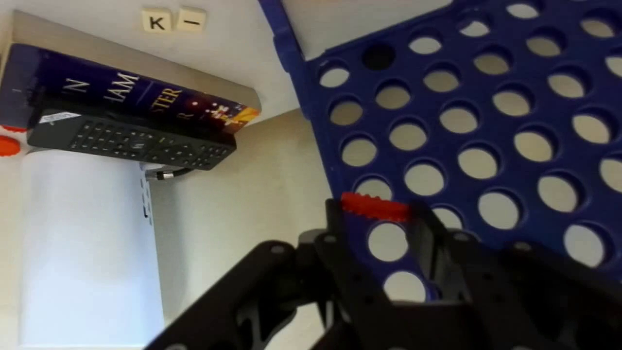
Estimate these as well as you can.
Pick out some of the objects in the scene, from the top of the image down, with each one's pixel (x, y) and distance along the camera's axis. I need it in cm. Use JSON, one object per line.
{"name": "thick paperback book", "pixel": [41, 55], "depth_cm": 23.2}
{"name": "black remote control", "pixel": [56, 123], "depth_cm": 26.3}

